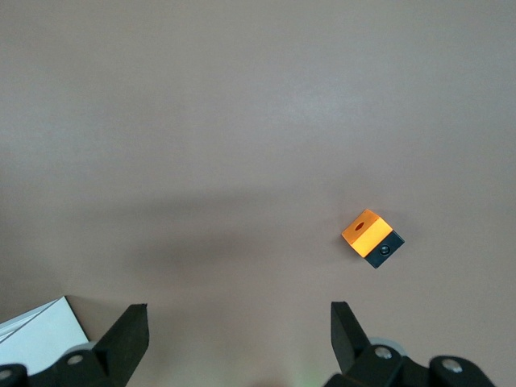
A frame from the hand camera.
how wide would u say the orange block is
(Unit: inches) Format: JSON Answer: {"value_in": 2.8}
